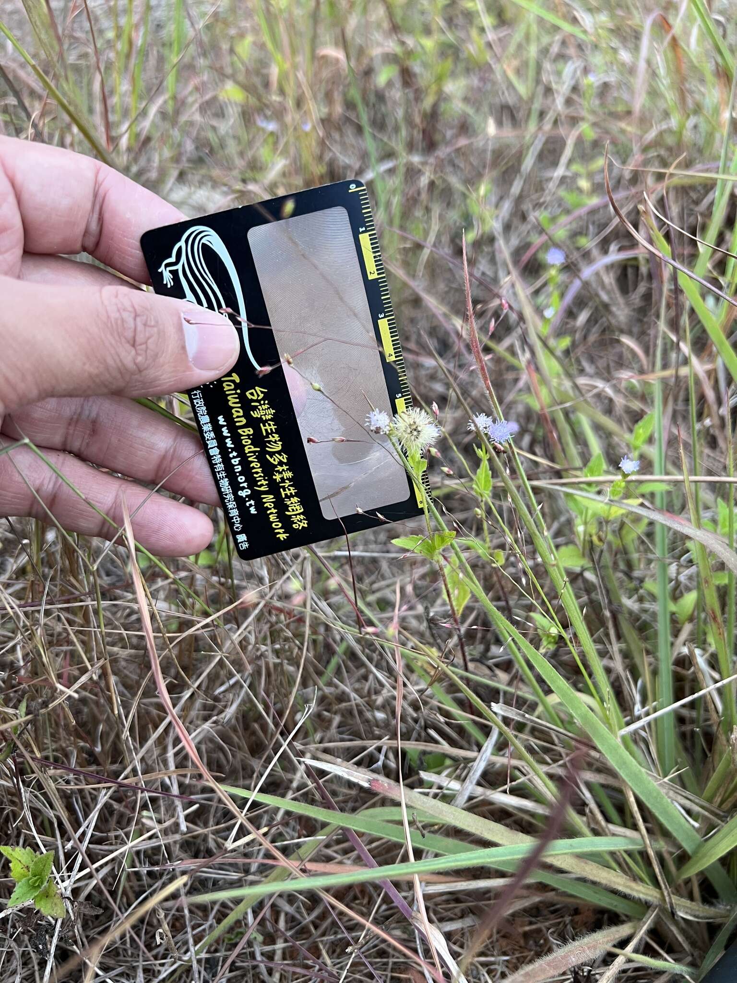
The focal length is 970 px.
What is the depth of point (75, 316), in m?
0.21
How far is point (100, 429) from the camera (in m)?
0.27
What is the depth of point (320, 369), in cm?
25.8
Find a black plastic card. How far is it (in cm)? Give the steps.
Pixel: (294, 364)
Opposite edges: (270, 201), (323, 538)
Size in the image = √((323 - 270)² + (538 - 201)²) = 341 px
True size ≈ 9.1 cm
Depth = focal length × true size / size in the image = 970 × 9.1 / 341 = 25.9 cm
